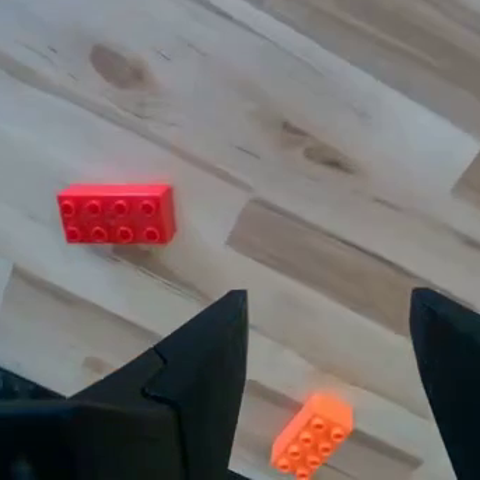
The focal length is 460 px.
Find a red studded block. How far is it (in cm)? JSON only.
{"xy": [112, 213], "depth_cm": 27.0}
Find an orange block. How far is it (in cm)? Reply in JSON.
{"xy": [315, 433], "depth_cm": 32.3}
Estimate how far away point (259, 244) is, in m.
0.29
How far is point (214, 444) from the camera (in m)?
0.08
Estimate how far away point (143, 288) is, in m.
0.31
